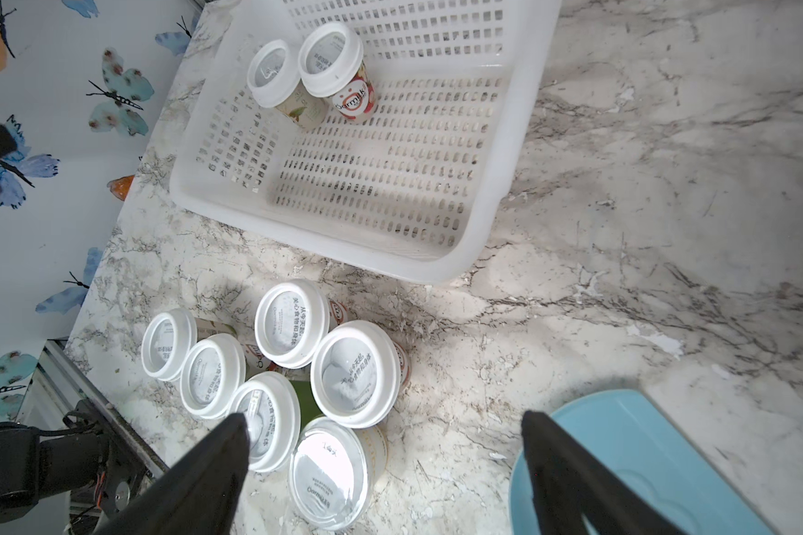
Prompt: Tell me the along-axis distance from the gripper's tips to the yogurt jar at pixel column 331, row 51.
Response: Along where the gripper points, the separation between its tips and the yogurt jar at pixel column 331, row 51 is 12.2 inches.

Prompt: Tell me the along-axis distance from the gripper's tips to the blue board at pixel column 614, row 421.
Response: Along where the gripper points, the separation between its tips and the blue board is 3.2 inches.

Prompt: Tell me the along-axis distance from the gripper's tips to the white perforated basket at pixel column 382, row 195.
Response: Along where the gripper points, the separation between its tips and the white perforated basket is 10.6 inches.

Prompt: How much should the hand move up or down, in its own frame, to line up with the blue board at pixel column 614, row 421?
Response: The up/down offset of the blue board at pixel column 614, row 421 from the tool axis, in gripper coordinates, is 4.0 inches down.

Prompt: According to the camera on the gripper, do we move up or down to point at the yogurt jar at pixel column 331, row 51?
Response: Judging by the wrist camera, the tool tip reaches alignment with the yogurt jar at pixel column 331, row 51 by moving up.

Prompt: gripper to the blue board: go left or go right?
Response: To center on the blue board, the arm must translate right.

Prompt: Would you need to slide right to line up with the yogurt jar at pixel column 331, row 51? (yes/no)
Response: no

